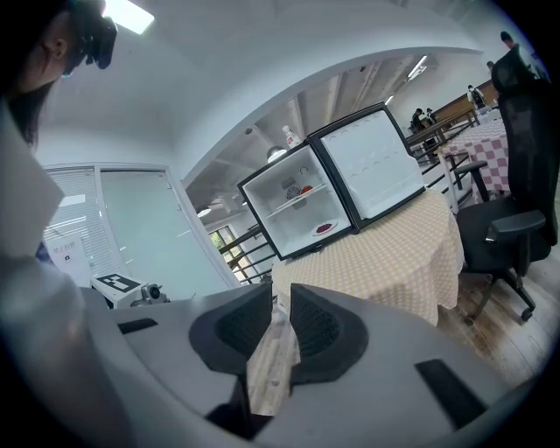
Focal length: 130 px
Compare the surface at (280, 284) with the surface at (293, 238): which one is closer to the camera?
surface at (280, 284)
Compare the surface at (374, 315) with the surface at (326, 191): which one is closer to the camera?
surface at (374, 315)
Compare the surface at (290, 150) with the surface at (242, 102): which one is closer to the camera?
surface at (290, 150)
How far is the surface at (227, 108) from where the picture was taken? (Unit: cm) Number only.
132.0
how far away is the surface at (227, 108) from the surface at (293, 238)
(Unit: cm) Number only.
178.2
need distance the surface at (242, 102) to the surface at (374, 315)
(Unit: cm) Number only.
197.6
